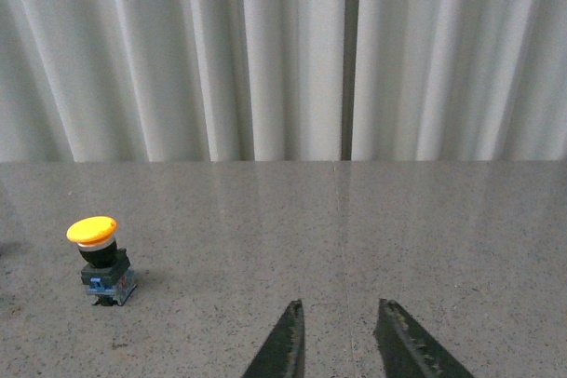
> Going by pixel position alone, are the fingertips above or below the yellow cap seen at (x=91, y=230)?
below
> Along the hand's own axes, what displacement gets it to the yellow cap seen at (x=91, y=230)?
left 0.181 m, then down 0.086 m, then forward 0.189 m
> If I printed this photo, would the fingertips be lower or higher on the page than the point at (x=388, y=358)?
higher
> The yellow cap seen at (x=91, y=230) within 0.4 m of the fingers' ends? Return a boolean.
true
